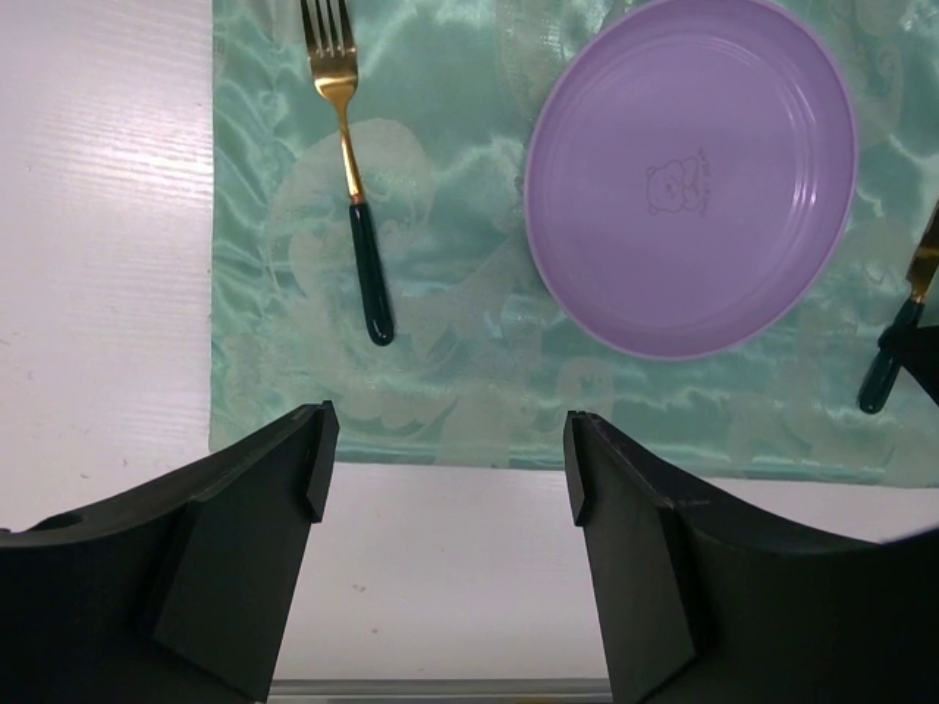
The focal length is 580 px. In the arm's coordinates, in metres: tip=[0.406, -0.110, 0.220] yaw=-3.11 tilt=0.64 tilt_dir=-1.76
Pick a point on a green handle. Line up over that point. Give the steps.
Green handle: pixel (376, 301)
Spot straight below the gripper: (407, 297)
Error right in the image ≈ -0.019 m
Error up in the image ≈ -0.001 m
Image right, in the arm's axes = (cos(yaw), sin(yaw)) = (cos(-3.11), sin(-3.11)) = (-1.000, -0.032)
Image up, in the arm's axes = (-sin(yaw), cos(yaw)) = (0.032, -1.000)
Move = error right * image right + error up * image up = -0.019 * (-1.000, -0.032) + (-0.001) * (0.032, -1.000) = (0.019, 0.002) m
Target = tip + move = (0.406, -0.110) + (0.019, 0.002) = (0.425, -0.108) m
Distance to move = sqrt(0.019^2 + 0.002^2) = 0.019 m
Lined up already (within 0.02 m)? 0.019 < 0.02, so yes
